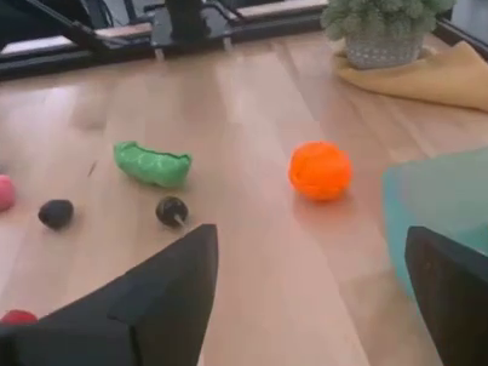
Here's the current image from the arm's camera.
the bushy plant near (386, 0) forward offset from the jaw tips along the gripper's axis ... 0.352 m
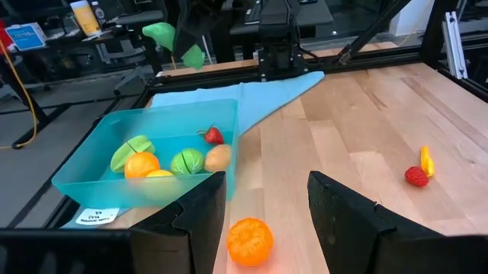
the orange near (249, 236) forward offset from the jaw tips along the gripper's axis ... 0.112 m
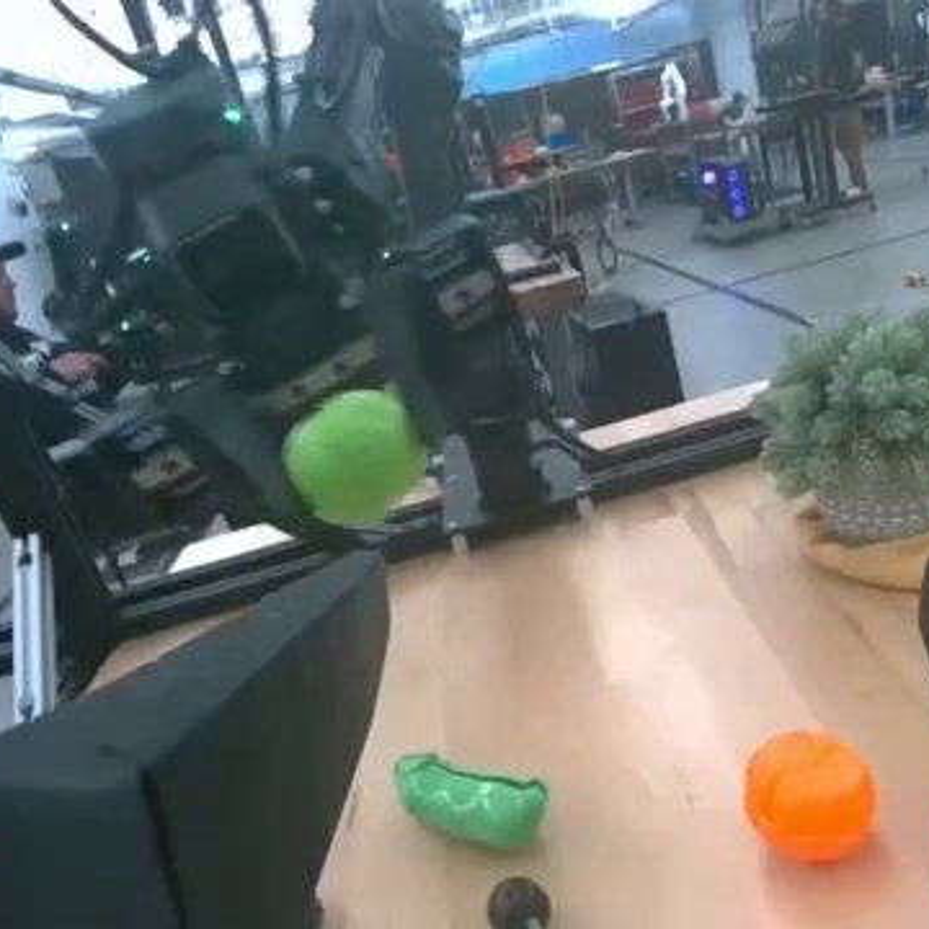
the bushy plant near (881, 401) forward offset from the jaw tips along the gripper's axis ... 0.343 m
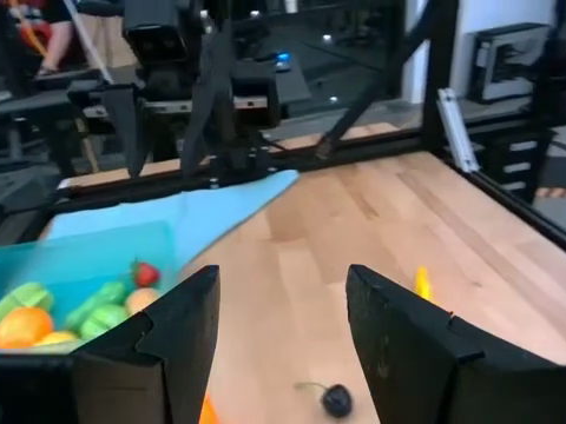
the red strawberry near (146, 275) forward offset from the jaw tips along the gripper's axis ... 0.312 m
